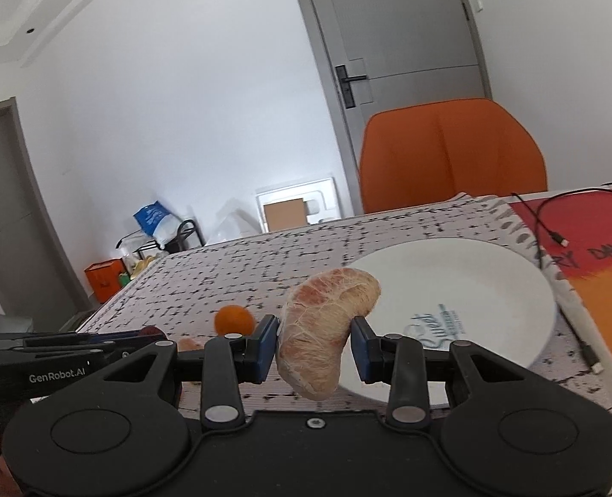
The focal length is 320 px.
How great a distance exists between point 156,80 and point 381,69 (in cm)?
136.3

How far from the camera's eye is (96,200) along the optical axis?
2122mm

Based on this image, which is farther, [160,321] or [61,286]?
[61,286]

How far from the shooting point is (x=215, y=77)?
160.7cm

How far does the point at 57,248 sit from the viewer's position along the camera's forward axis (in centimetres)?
217.7

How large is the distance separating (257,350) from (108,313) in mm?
493

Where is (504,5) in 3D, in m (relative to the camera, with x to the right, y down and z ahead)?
(0.811, -1.006, 0.828)

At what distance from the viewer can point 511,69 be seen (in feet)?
3.395

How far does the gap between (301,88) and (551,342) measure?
167.6 centimetres

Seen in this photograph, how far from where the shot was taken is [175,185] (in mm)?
1964

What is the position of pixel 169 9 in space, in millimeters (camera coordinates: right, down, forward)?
(-856, -1468, 1424)

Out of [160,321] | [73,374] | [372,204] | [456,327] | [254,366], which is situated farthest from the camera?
[372,204]

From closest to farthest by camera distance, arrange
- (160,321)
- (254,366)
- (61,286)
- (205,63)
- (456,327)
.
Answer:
1. (254,366)
2. (456,327)
3. (160,321)
4. (205,63)
5. (61,286)

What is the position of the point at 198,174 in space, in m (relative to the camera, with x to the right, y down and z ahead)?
(-0.678, -0.462, 1.904)

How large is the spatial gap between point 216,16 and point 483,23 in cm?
145.6

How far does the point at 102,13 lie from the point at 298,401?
8.537 ft

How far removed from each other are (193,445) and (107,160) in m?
2.489

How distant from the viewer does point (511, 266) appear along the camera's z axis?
0.811 ft

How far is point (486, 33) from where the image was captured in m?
1.125

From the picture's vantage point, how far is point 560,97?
742mm

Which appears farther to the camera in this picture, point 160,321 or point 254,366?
point 160,321

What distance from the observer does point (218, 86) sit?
1.631 metres
